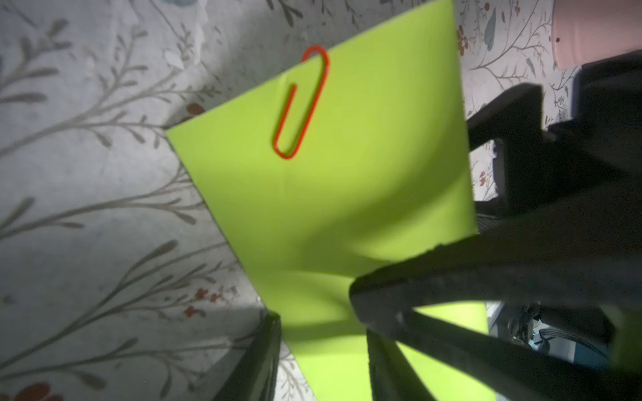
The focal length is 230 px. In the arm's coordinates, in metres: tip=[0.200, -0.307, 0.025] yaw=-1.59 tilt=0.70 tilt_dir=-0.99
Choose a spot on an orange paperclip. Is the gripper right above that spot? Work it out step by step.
Orange paperclip: pixel (326, 60)
Where the gripper would land: (321, 327)
Error right in the image ≈ -0.013 m (as if seen from straight overhead; perspective puts the point's pixel right of the landing spot)
Error up in the image ≈ 0.090 m
Image right, in the arm's axes = (cos(yaw), sin(yaw)) = (cos(-1.59), sin(-1.59)) = (-0.019, -1.000)
Image up, in the arm's axes = (-sin(yaw), cos(yaw)) = (1.000, -0.019)
Move = error right * image right + error up * image up = -0.013 * (-0.019, -1.000) + 0.090 * (1.000, -0.019) = (0.090, 0.011) m
Goal = tip + move = (0.200, -0.307) + (0.090, 0.011) = (0.290, -0.296) m
Distance to move = sqrt(0.090^2 + 0.011^2) = 0.091 m
Lined up (within 0.02 m)? 0.091 >= 0.02, so no
